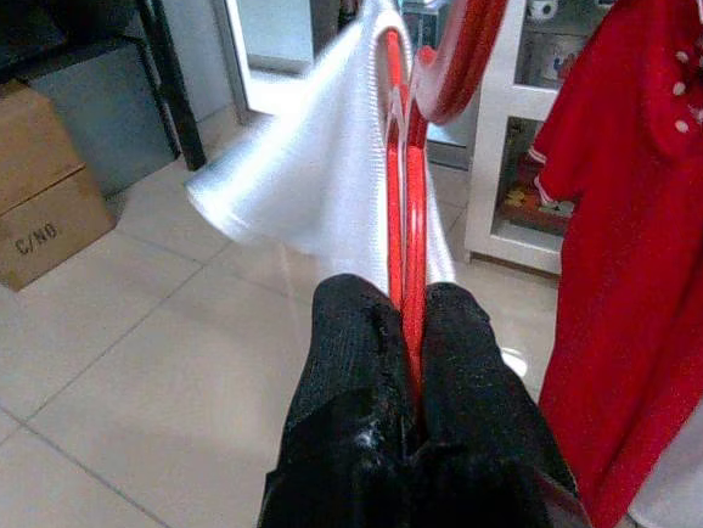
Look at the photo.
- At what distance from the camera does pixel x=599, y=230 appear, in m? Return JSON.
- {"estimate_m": 0.541}
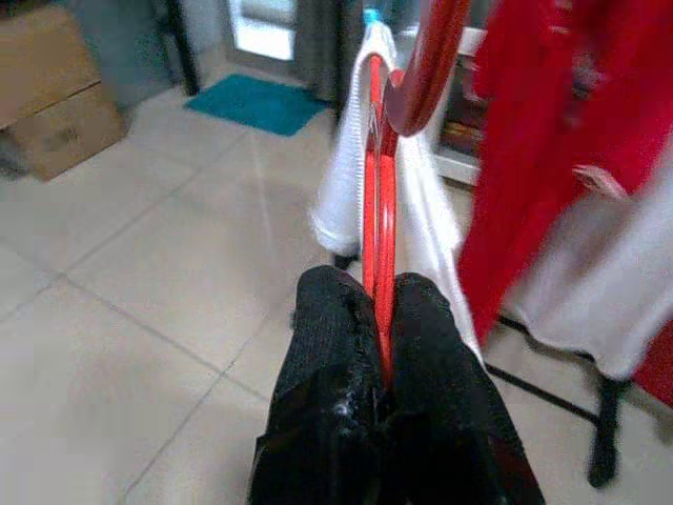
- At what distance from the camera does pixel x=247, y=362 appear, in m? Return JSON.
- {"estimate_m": 0.937}
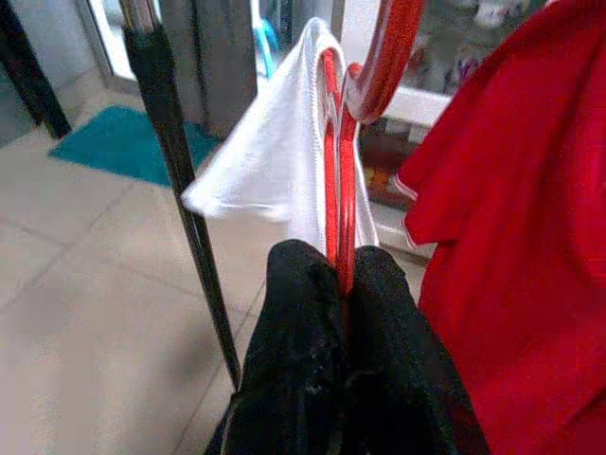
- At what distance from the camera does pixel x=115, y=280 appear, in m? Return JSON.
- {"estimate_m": 0.964}
